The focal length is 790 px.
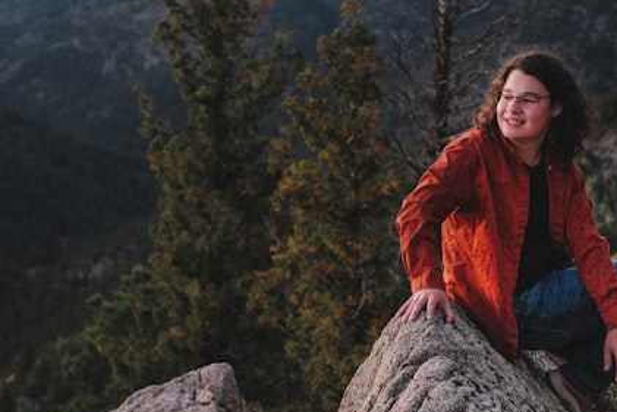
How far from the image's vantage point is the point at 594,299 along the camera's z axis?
14.4 ft

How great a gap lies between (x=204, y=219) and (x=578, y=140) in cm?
1437

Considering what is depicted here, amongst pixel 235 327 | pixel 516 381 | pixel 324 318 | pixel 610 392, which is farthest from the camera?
pixel 235 327

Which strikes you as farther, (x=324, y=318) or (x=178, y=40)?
(x=178, y=40)

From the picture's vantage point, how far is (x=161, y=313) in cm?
1846

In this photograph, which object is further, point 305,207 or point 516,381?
point 305,207

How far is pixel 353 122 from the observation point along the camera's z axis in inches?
542

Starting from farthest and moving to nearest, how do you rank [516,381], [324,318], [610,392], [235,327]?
[235,327] > [324,318] > [610,392] > [516,381]

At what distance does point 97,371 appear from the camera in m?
24.5

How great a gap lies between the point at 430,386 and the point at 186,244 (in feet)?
46.8

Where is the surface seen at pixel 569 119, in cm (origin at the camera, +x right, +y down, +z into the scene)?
(145, -47, 453)

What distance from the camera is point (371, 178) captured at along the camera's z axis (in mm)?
13914

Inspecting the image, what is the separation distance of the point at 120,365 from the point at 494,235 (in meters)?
16.0

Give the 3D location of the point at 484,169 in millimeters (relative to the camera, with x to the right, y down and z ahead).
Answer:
(980, -195, 4489)

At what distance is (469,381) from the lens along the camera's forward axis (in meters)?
4.13

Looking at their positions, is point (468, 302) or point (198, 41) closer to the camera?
point (468, 302)

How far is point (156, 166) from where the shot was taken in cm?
1859

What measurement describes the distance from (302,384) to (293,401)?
54 cm

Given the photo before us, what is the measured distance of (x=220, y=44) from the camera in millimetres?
18861

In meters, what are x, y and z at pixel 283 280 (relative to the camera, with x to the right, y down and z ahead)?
(-0.51, 1.50, 15.62)

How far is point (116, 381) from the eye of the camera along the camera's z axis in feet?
61.0

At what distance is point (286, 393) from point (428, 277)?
1407 centimetres

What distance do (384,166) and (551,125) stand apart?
372 inches
